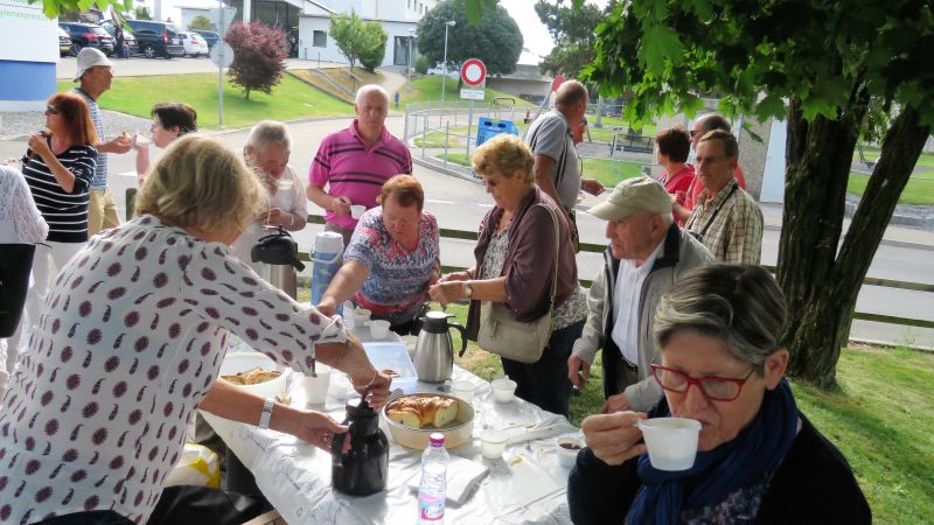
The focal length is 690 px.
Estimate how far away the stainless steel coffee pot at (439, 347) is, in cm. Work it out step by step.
Edges: (439, 311), (439, 383)
Real span ≈ 30.2 cm
Span in the image = 383 - 311 = 72 px
Distance from the camera = focal length × real span / span in the image = 690 × 30.2 / 72 = 289.4 cm
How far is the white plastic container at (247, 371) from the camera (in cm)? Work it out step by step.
Edges: (224, 358), (287, 387)
Real span ≈ 30.1 cm
Span in the image = √((287 - 224)² + (387 - 358)²) = 69 px
Distance from the camera = focal length × real span / span in the image = 690 × 30.1 / 69 = 301.0 cm
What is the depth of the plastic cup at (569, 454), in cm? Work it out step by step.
Edges: (568, 436), (568, 468)
Real span ≈ 10.6 cm
Span in the image = 468 - 436 = 32 px
Distance from the camera = focal length × real span / span in the image = 690 × 10.6 / 32 = 228.6 cm
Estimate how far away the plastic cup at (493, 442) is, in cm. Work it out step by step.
Edges: (492, 428), (492, 459)
Real span ≈ 10.2 cm
Span in the image = 459 - 428 = 31 px
Distance from the camera = focal length × real span / span in the image = 690 × 10.2 / 31 = 227.0 cm
